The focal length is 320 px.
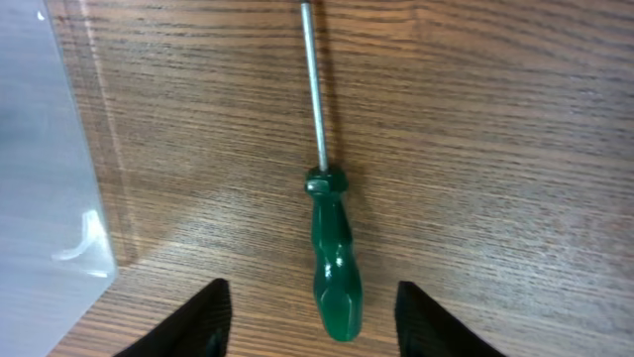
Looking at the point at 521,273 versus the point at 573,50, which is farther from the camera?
the point at 521,273

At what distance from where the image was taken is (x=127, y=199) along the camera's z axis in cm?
13.8

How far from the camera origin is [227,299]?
92 mm

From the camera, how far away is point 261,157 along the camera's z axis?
121 millimetres

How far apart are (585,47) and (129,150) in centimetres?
16.0

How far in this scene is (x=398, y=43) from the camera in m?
0.100

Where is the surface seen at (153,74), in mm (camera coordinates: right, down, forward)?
(-58, -37, 115)

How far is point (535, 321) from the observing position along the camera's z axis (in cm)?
13.1

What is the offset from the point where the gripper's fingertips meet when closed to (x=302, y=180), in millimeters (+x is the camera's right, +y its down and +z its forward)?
(-4, -33, 28)

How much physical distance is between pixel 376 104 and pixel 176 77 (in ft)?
0.234

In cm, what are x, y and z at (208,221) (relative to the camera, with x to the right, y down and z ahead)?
(-4.5, 1.9, 13.6)

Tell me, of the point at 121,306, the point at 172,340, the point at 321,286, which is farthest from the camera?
the point at 121,306

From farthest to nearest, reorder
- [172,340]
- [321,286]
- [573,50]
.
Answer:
1. [321,286]
2. [573,50]
3. [172,340]

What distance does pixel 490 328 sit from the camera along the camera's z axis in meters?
0.136

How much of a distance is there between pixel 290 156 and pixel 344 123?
0.023m

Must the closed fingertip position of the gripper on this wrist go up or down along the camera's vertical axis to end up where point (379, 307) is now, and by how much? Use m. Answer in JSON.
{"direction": "down", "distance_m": 0.022}

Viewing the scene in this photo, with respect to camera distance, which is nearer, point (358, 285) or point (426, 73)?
point (426, 73)

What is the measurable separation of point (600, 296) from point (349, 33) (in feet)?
0.448

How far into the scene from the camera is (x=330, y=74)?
0.349 ft

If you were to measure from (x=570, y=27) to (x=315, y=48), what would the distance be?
0.244ft

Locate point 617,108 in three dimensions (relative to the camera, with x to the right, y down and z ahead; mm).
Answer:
(93, -21, 98)

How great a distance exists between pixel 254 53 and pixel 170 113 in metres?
0.040

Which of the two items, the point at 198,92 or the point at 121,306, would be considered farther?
the point at 121,306

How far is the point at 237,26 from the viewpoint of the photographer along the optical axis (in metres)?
0.105

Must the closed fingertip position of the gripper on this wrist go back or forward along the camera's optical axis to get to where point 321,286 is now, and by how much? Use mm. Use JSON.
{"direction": "forward", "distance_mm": 28}

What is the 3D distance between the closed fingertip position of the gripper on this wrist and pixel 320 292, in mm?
30

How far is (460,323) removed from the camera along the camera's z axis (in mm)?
67
